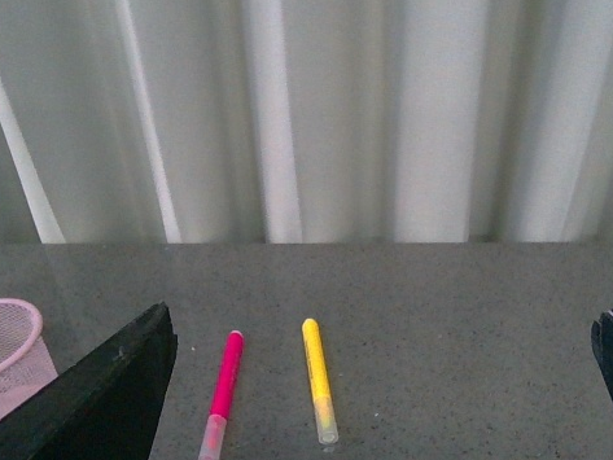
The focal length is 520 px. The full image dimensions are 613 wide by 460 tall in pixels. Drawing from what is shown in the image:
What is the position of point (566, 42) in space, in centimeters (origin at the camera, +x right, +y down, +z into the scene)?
(26.7, -19.2, 50.4)

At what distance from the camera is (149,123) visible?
1.883 ft

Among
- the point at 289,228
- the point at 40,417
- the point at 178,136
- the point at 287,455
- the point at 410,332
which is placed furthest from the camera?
the point at 289,228

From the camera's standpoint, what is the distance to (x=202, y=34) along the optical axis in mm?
552

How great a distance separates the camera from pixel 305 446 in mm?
405

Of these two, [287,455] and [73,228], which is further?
[73,228]

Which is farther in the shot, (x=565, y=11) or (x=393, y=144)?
(x=393, y=144)

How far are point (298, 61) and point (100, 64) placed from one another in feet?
0.804

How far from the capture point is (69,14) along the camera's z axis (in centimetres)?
56.1

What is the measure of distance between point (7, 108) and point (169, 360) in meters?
0.567

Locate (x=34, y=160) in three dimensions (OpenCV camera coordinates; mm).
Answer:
(-313, -81, 604)

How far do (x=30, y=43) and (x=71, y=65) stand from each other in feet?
0.159

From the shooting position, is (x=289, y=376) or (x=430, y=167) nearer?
(x=289, y=376)

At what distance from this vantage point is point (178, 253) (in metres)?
0.649

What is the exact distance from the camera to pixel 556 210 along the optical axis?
0.603 meters

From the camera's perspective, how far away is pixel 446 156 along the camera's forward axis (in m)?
0.583

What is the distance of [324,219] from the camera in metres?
0.651

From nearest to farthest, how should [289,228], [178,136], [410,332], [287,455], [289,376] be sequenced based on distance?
1. [287,455]
2. [289,376]
3. [410,332]
4. [178,136]
5. [289,228]

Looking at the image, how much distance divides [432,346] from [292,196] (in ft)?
0.801

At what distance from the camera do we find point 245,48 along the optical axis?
1.818ft

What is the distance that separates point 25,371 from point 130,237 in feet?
1.201

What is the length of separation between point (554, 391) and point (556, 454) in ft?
0.202

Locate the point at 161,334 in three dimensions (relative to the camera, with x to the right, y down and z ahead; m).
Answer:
(-0.027, 0.019, 0.097)
